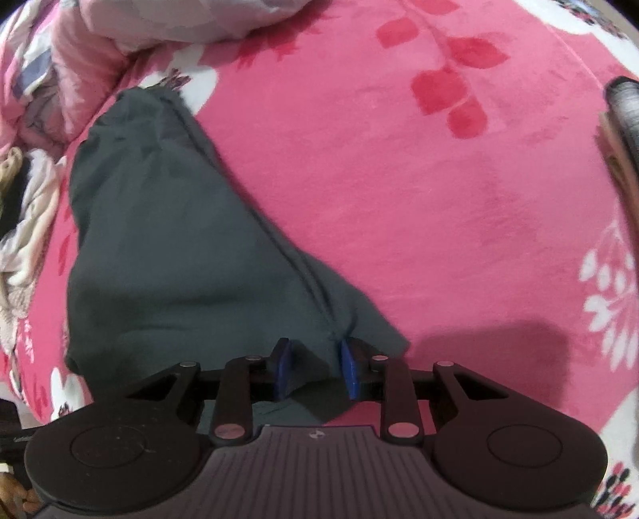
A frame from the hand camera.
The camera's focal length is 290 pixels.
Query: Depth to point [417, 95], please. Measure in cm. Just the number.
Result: 19.3
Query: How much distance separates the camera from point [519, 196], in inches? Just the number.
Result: 6.0
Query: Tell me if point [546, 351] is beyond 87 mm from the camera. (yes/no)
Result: Yes
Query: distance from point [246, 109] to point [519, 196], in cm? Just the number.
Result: 25.5
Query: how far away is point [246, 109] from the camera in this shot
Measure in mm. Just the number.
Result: 260
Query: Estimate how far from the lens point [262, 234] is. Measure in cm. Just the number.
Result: 19.5
